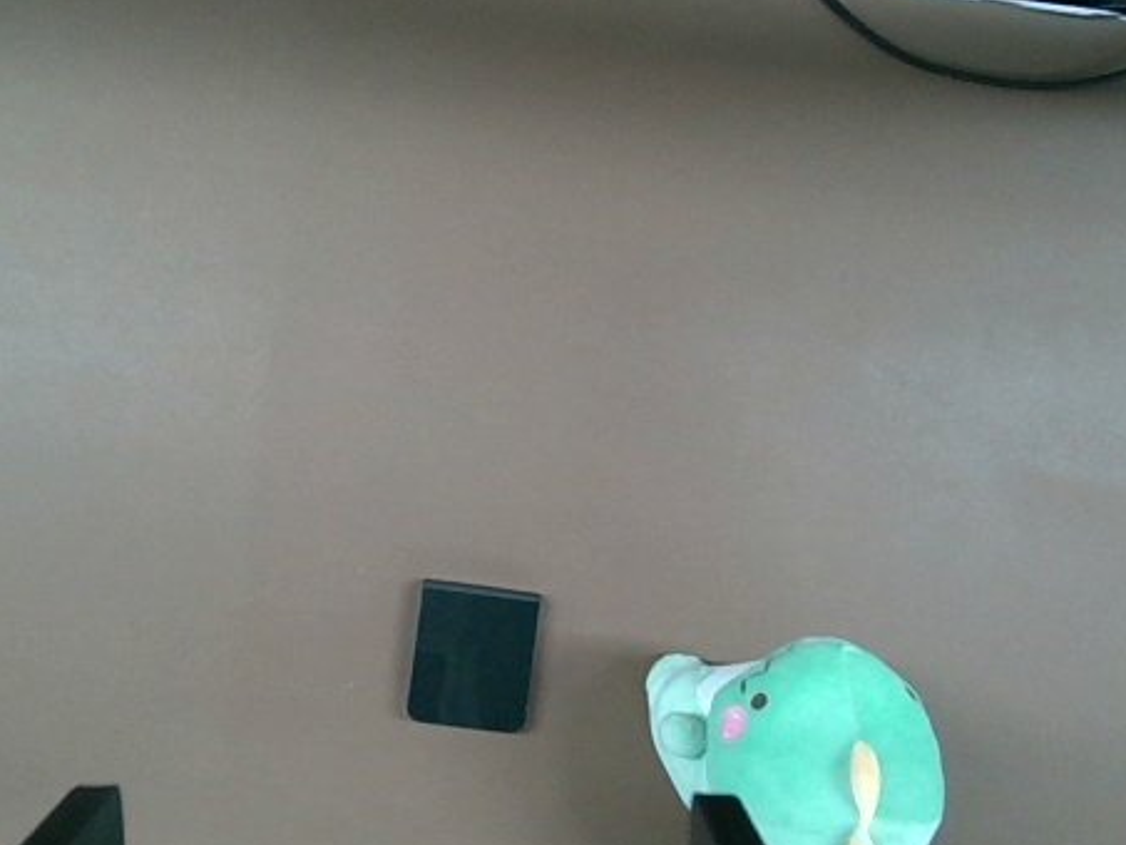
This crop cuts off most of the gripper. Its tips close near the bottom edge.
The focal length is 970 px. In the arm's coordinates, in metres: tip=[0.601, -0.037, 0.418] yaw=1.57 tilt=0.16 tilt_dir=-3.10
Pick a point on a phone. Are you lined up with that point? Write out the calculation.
Phone: at (476, 654)
Spot straight below the gripper: (460, 594)
Error right in the image: about 0.008 m
Error up in the image: about -0.036 m
Image right, in the arm's axes = (cos(yaw), sin(yaw)) = (cos(1.57), sin(1.57)) = (0.001, 1.000)
Image up, in the arm's axes = (-sin(yaw), cos(yaw)) = (-1.000, 0.001)
Move = error right * image right + error up * image up = 0.008 * (0.001, 1.000) + (-0.036) * (-1.000, 0.001) = (0.036, 0.008) m
Goal = tip + move = (0.601, -0.037) + (0.036, 0.008) = (0.637, -0.029) m
Distance to move = sqrt(0.036^2 + 0.008^2) = 0.037 m
Lined up (within 0.02 m)? 0.037 >= 0.02, so no
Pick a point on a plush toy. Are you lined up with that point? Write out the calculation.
Plush toy: at (811, 734)
Spot straight below the gripper: (460, 594)
Error right in the image: about 0.153 m
Error up in the image: about -0.048 m
Image right, in the arm's axes = (cos(yaw), sin(yaw)) = (cos(1.57), sin(1.57)) = (0.001, 1.000)
Image up, in the arm's axes = (-sin(yaw), cos(yaw)) = (-1.000, 0.001)
Move = error right * image right + error up * image up = 0.153 * (0.001, 1.000) + (-0.048) * (-1.000, 0.001) = (0.048, 0.153) m
Goal = tip + move = (0.601, -0.037) + (0.048, 0.153) = (0.649, 0.116) m
Distance to move = sqrt(0.048^2 + 0.153^2) = 0.160 m
Lined up (within 0.02 m)? 0.160 >= 0.02, so no
